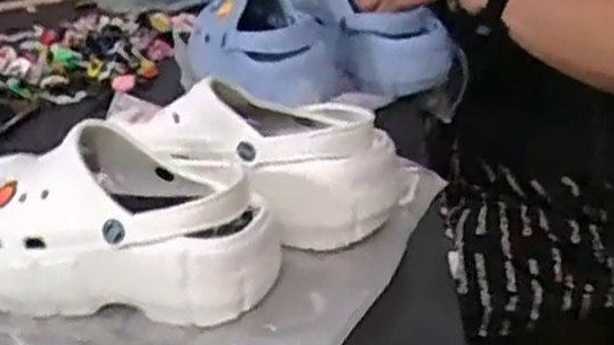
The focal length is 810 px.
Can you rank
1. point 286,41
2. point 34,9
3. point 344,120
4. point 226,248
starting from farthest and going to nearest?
point 34,9 > point 286,41 > point 344,120 > point 226,248

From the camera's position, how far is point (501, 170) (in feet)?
3.342

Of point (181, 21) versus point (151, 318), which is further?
point (181, 21)

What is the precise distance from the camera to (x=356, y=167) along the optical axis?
1.927 ft

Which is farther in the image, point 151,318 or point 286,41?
point 286,41

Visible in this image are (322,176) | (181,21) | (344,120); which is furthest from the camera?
(181,21)

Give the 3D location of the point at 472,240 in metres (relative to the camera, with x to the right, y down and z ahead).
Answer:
(0.200, 0.083, 0.981)

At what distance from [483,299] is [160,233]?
0.563m

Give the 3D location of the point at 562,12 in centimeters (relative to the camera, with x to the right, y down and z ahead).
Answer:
(23.6, -14.8, 74.6)

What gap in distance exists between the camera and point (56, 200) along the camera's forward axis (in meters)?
0.545

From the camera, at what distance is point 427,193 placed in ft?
2.188

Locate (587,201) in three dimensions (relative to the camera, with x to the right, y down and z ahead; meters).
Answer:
(0.328, 0.034, 0.945)

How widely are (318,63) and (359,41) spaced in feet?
0.288

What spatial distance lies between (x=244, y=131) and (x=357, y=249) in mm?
119

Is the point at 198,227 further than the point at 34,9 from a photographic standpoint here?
No

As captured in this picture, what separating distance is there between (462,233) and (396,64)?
239 mm

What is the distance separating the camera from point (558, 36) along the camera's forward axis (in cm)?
75.6

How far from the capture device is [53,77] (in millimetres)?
1013

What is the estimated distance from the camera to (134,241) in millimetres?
523

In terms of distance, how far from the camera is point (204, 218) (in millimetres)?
521

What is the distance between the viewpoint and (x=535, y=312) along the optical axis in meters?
0.980

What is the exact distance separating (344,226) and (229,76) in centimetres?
32.8

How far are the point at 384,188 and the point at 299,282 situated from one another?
0.101 m
